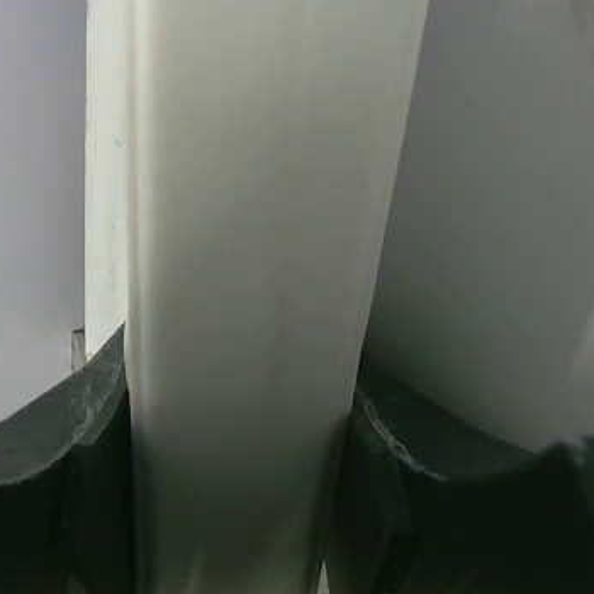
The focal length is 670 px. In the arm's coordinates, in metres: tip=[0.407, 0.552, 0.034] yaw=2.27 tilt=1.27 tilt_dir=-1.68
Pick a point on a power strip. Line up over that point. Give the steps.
Power strip: at (265, 162)
Going straight down, the gripper lands at: (319, 314)
Gap right in the image ≈ 0.069 m (as if seen from straight overhead; perspective puts the point's pixel left of the landing spot)
Gap up in the image ≈ 0.036 m
Image right, in the arm's axes = (cos(yaw), sin(yaw)) = (cos(2.27), sin(2.27)) = (-0.644, 0.765)
Image up, in the arm's axes = (-sin(yaw), cos(yaw)) = (-0.765, -0.644)
Move = gap right × image right + gap up × image up = 0.069 × (-0.644, 0.765) + 0.036 × (-0.765, -0.644) = (-0.072, 0.030) m
Goal = tip + move = (0.407, 0.552) + (-0.072, 0.030) = (0.335, 0.582) m
Length of the move = √((-0.072)² + 0.030²) = 0.078 m
Lined up before the move (within 0.02 m)? 0.078 ≥ 0.02, so no
